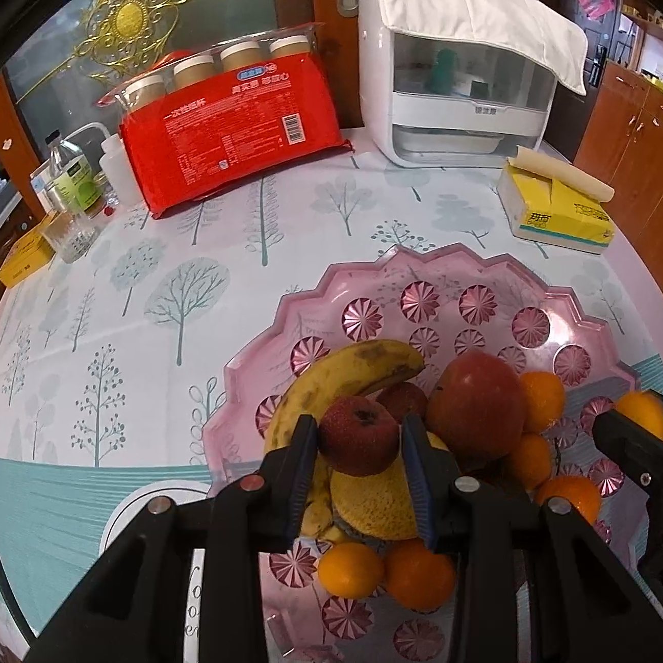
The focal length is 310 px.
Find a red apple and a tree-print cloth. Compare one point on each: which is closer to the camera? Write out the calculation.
Red apple: at (357, 431), depth ≈ 11.2 cm
Tree-print cloth: at (100, 378), depth ≈ 23.6 cm
Compare the depths: 11.2 < 23.6
Answer: red apple
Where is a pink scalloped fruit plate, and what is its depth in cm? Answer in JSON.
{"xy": [448, 300], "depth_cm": 21.3}
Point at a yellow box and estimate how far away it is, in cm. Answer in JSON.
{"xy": [544, 210], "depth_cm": 26.5}
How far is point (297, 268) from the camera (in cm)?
28.8
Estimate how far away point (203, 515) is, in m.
0.069
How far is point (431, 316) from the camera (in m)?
0.216
